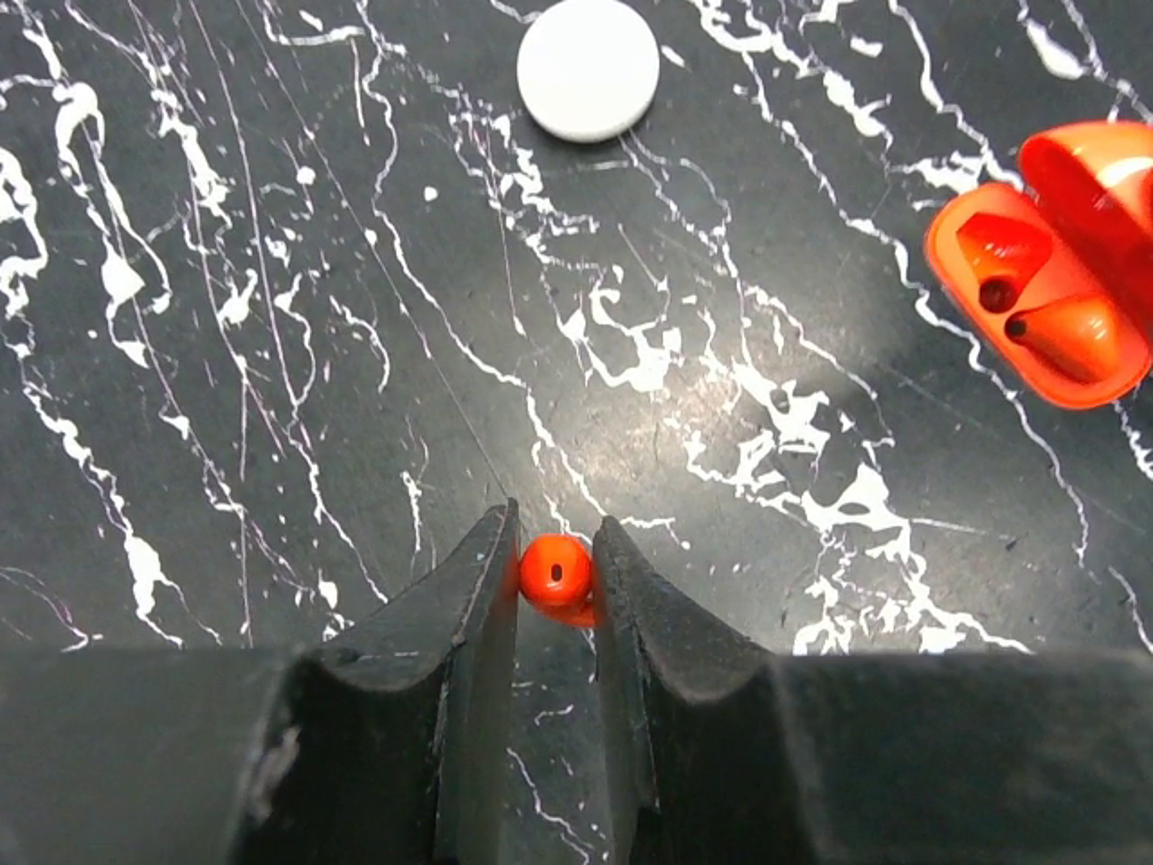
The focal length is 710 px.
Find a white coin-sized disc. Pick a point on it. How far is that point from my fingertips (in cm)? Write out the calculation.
Where the fingertips would meet: at (554, 527), depth ~ 14.9 cm
White coin-sized disc: at (590, 58), depth ~ 24.4 cm
Ahead = object depth - fingertip depth = 24.4 - 14.9 = 9.5 cm
Right of the fingertips ~ 1.1 cm
Down from the fingertips ~ -15.0 cm
Total distance = sqrt(ahead**2 + right**2 + down**2) = sqrt(9.5**2 + 1.1**2 + (-15.0)**2) = 17.8 cm
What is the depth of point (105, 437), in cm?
25.5
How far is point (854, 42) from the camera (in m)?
0.253
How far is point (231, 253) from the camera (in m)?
0.261
